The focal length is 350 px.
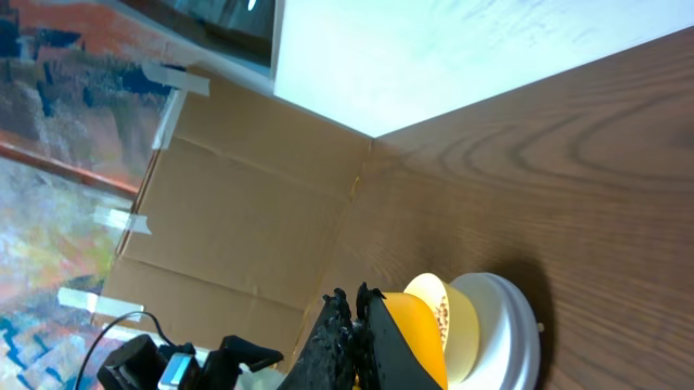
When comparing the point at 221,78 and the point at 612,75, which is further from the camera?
the point at 221,78

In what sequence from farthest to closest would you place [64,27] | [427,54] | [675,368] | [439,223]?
[64,27] > [439,223] > [427,54] > [675,368]

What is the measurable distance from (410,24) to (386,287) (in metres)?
0.455

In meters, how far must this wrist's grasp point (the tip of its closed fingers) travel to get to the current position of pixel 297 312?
1.109

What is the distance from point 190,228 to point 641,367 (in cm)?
105.7

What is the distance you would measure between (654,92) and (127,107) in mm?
1152

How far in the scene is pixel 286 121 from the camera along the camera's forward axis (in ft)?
3.625

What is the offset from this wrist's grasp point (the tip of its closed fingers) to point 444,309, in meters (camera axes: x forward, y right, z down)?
(0.246, 0.098, 0.078)

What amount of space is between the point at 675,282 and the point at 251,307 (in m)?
1.052

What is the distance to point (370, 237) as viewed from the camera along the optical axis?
2.803 feet

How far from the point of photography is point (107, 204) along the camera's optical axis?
1.013 meters

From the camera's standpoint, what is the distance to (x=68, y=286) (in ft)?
3.294

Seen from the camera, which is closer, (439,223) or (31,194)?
(439,223)

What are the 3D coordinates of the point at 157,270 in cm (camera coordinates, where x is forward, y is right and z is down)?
(104.8, -55.6, 23.1)

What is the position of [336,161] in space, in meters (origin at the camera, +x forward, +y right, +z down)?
(1.138, -0.022, -0.101)

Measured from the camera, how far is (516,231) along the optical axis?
1.332 feet

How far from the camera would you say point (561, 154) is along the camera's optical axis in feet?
1.261

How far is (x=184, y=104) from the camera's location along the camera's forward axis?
3.416 ft

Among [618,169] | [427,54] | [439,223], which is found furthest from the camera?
[439,223]

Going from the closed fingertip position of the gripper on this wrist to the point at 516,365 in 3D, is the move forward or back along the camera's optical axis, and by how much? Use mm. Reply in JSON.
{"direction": "forward", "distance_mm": 212}

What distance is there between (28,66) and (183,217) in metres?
0.577

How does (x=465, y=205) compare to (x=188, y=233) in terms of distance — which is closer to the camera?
(x=465, y=205)

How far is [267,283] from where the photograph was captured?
3.651 ft

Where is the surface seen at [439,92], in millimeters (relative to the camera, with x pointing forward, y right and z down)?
(623, 171, -179)

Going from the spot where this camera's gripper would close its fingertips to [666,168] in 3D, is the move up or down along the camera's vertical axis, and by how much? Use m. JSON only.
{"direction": "up", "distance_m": 0.055}

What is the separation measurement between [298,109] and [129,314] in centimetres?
79.9

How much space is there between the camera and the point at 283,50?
0.716 meters
